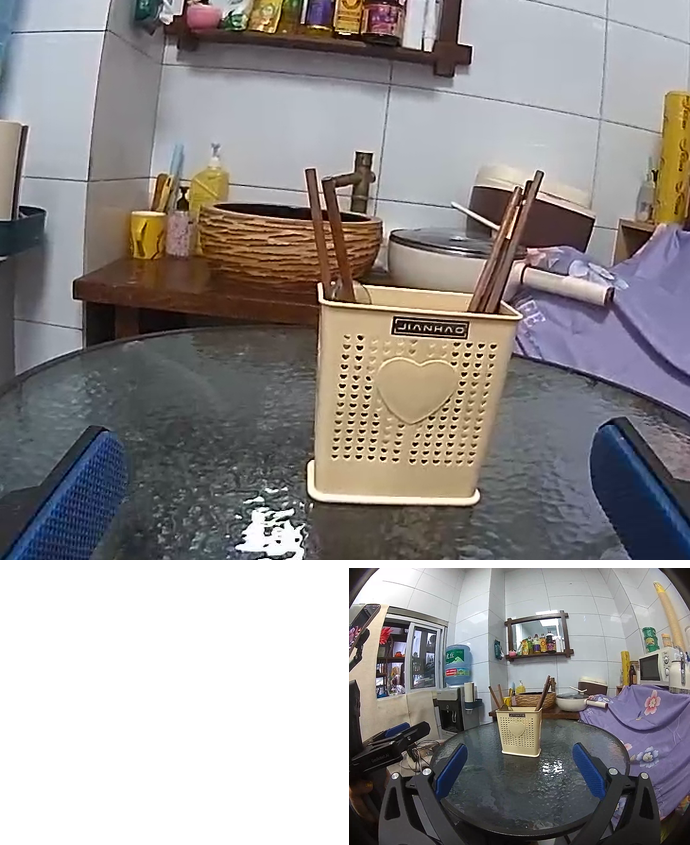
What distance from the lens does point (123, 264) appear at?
4.011 feet

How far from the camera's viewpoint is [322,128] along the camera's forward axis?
144.8cm

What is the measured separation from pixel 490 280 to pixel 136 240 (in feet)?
3.390

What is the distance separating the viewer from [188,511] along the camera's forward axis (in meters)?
0.380

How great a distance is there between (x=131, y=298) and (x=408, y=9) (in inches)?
37.08

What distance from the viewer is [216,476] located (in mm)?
436

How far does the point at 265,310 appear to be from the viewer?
1043mm

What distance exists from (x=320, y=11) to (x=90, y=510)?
4.579 feet

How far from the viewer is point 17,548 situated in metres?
0.074

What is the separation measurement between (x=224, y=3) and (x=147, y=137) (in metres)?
0.411

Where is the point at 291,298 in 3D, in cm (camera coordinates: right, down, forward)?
(-9.9, 3.5, 107.3)

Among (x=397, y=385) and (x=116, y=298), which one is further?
(x=116, y=298)

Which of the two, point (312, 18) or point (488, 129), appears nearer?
point (312, 18)

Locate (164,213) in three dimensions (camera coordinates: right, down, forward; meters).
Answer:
(-0.441, -0.160, 1.368)

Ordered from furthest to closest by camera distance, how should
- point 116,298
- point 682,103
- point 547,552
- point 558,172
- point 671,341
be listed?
point 558,172
point 682,103
point 116,298
point 671,341
point 547,552

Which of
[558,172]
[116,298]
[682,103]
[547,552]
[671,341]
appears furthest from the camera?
[558,172]

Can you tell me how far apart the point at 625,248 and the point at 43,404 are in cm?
148.6

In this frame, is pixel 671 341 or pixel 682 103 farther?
pixel 682 103

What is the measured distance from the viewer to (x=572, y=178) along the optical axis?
149.3 cm

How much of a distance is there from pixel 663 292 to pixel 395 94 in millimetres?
820

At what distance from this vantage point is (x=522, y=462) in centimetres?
50.2

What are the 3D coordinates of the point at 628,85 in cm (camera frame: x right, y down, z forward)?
(81.0, -54.9, 144.8)

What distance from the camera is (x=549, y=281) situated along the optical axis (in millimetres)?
1043
